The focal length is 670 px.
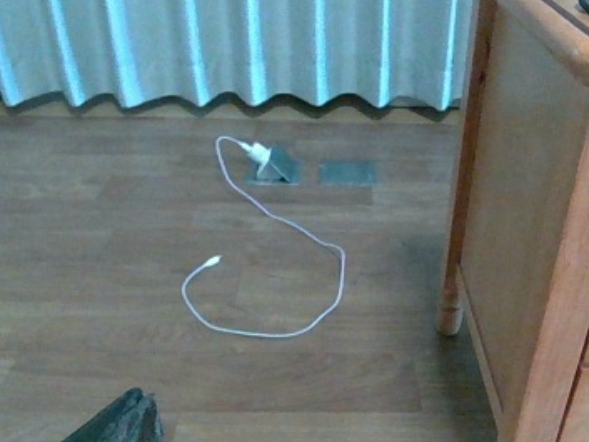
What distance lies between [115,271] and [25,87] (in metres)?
0.878

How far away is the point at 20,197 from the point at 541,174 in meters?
1.168

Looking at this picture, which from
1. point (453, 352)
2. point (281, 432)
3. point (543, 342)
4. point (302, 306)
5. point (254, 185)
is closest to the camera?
point (543, 342)

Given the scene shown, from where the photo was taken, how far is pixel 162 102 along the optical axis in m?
1.895

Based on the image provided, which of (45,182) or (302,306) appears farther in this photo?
(45,182)

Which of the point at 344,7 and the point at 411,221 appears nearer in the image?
the point at 411,221

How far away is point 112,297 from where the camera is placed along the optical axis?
106.7 centimetres

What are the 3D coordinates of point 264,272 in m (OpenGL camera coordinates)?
(-0.048, -0.088, -1.122)

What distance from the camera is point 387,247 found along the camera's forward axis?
3.901 feet

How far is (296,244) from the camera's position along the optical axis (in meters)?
1.206

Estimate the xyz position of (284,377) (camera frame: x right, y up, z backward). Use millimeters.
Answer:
(-13, -212, -888)

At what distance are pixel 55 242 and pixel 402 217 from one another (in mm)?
640

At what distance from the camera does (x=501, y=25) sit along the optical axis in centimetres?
64.0

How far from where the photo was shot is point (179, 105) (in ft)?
6.142

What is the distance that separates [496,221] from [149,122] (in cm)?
128.1

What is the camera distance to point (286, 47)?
5.743 feet

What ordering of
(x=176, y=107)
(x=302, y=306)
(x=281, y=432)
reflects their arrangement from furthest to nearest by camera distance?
(x=176, y=107), (x=302, y=306), (x=281, y=432)

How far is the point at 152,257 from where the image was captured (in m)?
1.173

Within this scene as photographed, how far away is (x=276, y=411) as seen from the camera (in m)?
0.831

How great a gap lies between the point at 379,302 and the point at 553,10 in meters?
0.668

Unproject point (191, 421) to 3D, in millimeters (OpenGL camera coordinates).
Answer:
(-128, -249, -822)

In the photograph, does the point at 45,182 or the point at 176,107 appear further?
the point at 176,107

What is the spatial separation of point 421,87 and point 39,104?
102.5 centimetres
